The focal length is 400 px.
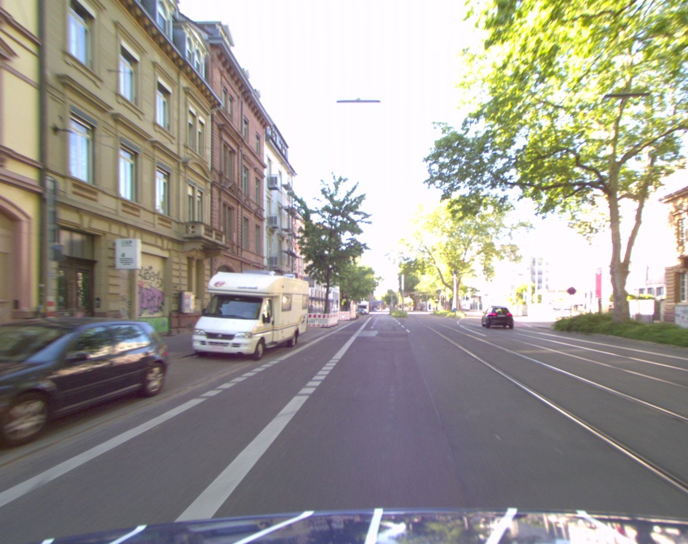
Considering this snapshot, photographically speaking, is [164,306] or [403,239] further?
[403,239]

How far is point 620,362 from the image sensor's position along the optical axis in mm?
10150

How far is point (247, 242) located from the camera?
2980cm

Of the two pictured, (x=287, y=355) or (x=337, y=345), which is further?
(x=337, y=345)

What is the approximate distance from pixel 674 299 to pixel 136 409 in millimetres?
36679

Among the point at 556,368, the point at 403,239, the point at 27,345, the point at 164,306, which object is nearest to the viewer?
the point at 27,345

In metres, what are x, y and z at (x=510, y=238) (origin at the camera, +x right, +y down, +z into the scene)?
(28.38, -5.54, 64.97)

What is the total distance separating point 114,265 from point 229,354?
21.9ft

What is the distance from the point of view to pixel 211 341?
38.7 feet

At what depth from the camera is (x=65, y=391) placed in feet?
17.8

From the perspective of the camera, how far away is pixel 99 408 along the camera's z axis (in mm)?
5988

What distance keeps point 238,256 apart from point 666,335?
76.3ft

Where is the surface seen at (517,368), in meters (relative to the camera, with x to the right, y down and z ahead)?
(4.30, 2.38, 9.17)

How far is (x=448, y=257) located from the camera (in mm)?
60767

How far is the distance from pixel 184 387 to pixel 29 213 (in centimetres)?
772

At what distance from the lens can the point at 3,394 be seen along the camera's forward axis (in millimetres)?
4670

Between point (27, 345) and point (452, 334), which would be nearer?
point (27, 345)

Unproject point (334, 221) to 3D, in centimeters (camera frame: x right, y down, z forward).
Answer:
(-58, -434, 3605)

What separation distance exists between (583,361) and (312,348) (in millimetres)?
9865

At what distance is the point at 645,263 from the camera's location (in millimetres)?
66117

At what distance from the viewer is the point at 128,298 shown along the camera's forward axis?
16.5 metres

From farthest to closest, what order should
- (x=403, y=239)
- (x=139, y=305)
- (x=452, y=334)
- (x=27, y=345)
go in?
(x=403, y=239), (x=452, y=334), (x=139, y=305), (x=27, y=345)

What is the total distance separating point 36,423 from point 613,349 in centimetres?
1563
